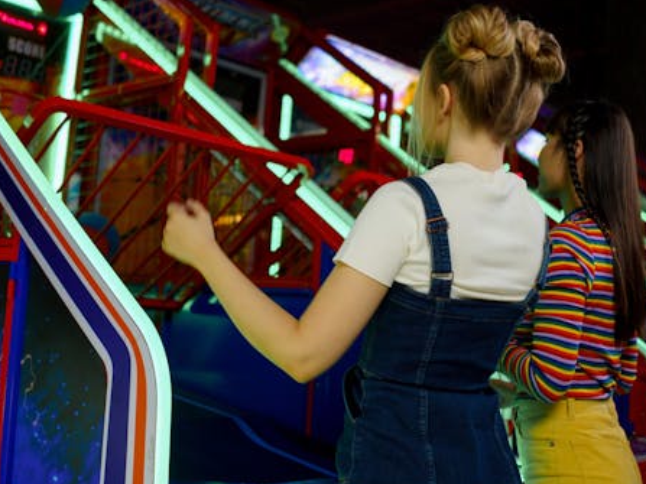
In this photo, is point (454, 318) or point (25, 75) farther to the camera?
point (25, 75)

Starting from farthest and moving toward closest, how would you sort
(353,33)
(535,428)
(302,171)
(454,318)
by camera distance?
(353,33), (302,171), (535,428), (454,318)

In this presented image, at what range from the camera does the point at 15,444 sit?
238 centimetres

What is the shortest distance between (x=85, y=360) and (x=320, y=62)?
5809 millimetres

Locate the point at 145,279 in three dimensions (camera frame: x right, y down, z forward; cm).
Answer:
(-102, 21, 504)

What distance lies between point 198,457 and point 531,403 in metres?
1.76

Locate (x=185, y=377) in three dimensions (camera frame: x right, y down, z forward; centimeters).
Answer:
(-66, 65, 426)

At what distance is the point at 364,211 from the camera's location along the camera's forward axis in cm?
123

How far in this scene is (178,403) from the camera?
12.9 ft

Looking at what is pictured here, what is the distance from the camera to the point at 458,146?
1.33 meters

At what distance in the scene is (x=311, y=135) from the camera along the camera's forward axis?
7517 millimetres

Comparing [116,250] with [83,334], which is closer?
[83,334]

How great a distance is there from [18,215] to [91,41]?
4.05 metres

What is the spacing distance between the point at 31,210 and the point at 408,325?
1.42 metres

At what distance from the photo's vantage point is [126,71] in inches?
243

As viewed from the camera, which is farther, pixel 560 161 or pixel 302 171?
pixel 302 171

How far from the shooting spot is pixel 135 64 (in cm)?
588

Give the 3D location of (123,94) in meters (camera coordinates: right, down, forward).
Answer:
(-1.25, -0.92, 5.48)

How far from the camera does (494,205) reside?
4.27 ft

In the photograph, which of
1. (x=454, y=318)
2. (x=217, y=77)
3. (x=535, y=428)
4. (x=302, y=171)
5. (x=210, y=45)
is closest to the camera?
(x=454, y=318)

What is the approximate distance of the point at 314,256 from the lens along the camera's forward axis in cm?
379

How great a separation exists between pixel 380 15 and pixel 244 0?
2650 millimetres

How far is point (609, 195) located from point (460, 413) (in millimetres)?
858
